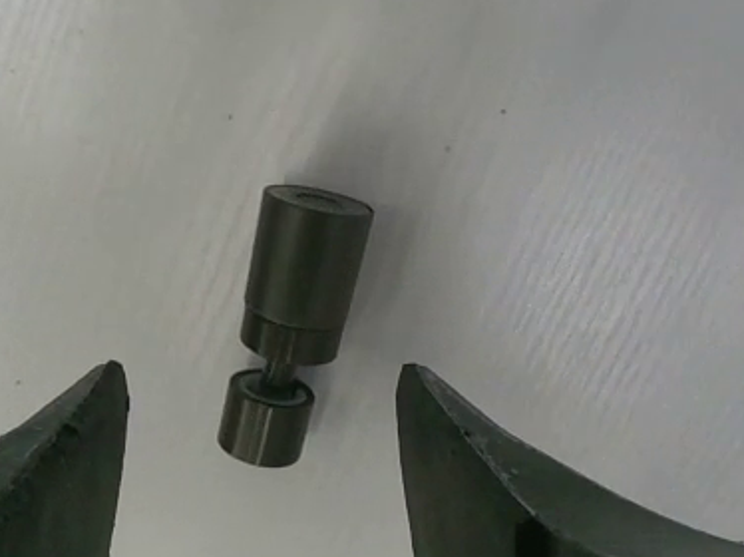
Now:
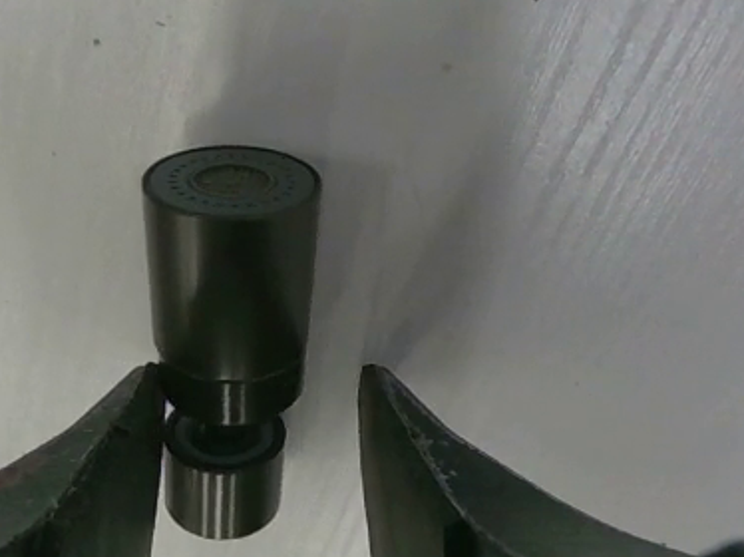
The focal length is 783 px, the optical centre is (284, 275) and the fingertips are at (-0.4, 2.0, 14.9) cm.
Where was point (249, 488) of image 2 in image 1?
[285, 426]
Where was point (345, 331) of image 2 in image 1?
[369, 334]
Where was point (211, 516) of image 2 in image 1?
[256, 438]
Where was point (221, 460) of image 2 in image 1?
[269, 401]
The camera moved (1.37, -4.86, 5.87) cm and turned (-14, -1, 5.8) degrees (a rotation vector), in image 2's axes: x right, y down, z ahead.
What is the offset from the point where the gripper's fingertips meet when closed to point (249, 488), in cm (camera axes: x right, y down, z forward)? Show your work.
Match in image 1: (285, 426)
Lens distortion: small
With the camera's turn undone = (285, 426) rotated by (14, 1, -5.8) degrees = (304, 232)
Parallax in y = 232 - 488 = -256 px
Pixels from centre = 232 - 275 = -43 px
Depth = (focal length · move down - pixels from centre · move ahead) / parallax = (783 · (-4.86) - (-43) · 5.87) / (-256) = (-3805.38 - (-252.41)) / (-256) = -3552.97 / (-256) = 13.9 cm
Right of the camera = (x - centre x) · depth / focal length = (249 - 284) · 13.9 / 783 = -0.6 cm
Down from the camera = (y - centre y) · depth / focal length = (488 - 275) · 13.9 / 783 = 3.8 cm
From the fingertips = (right, down, depth) - fingertips = (-0.6, 3.8, 13.9) - (-0.4, 2.0, 14.9) = (-0.2, 1.8, -1.0) cm
Is that point where the fingertips would close? yes
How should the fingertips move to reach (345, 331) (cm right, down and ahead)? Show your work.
Match in image 1: (369, 334)
Lens distortion: small
With the camera's turn undone = (369, 334) rotated by (14, 1, -5.8) degrees = (380, 132)
Parallax in y = 132 - 331 = -199 px
Pixels from centre = 132 - 275 = -143 px
Depth = (focal length · move down - pixels from centre · move ahead) / parallax = (783 · (-4.86) - (-143) · 5.87) / (-199) = (-3805.38 - (-839.41)) / (-199) = -2965.97 / (-199) = 14.9 cm
Right of the camera = (x - centre x) · depth / focal length = (345 - 284) · 14.9 / 783 = 1.2 cm
Down from the camera = (y - centre y) · depth / focal length = (331 - 275) · 14.9 / 783 = 1.1 cm
From the fingertips = (right, down, depth) - fingertips = (1.2, 1.1, 14.9) - (-0.4, 2.0, 14.9) = (1.6, -0.9, 0.0) cm
Is that point where the fingertips would close? maybe
